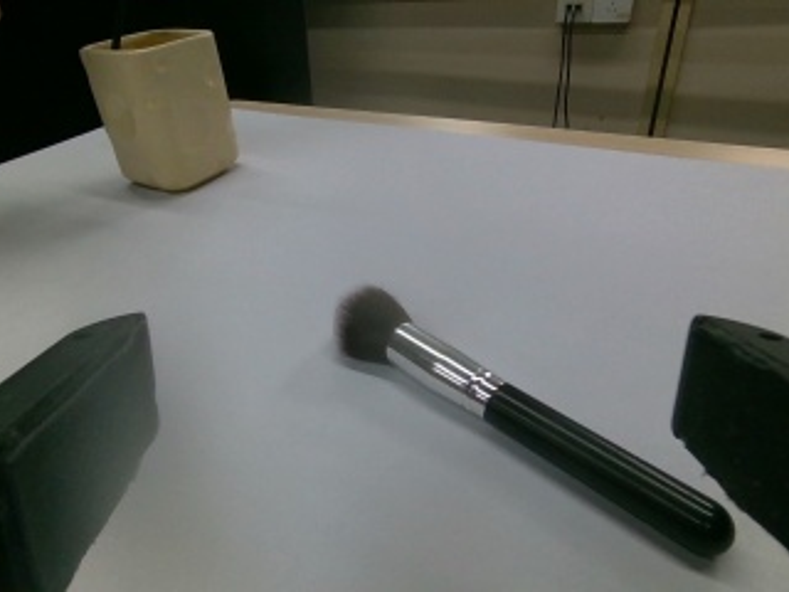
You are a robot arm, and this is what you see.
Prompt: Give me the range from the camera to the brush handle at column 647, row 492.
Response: About 16.2 centimeters.

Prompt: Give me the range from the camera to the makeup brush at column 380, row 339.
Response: About 22.8 centimeters.

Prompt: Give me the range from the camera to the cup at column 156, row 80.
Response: About 38.0 centimeters.

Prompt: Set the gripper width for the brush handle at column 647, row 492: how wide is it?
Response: About 1.5 centimeters across.

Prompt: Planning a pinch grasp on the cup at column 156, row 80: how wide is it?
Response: 9.4 centimeters wide.

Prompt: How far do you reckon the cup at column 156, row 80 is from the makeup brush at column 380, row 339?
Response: Best guess: 27.6 centimeters.

